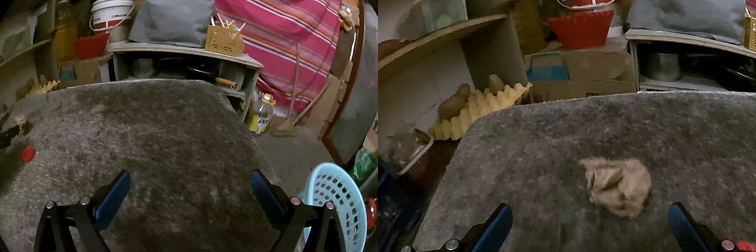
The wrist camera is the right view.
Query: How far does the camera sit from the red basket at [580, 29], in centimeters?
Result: 52.4 centimeters
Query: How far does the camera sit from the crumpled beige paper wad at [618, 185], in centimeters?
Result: 12.6 centimeters
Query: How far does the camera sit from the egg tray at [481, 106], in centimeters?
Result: 52.0 centimeters
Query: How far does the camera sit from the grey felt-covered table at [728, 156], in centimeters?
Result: 17.3 centimeters
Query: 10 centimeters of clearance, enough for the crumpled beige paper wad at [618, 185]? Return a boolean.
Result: true
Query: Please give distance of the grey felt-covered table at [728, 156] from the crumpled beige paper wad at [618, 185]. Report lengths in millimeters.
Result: 145 millimeters
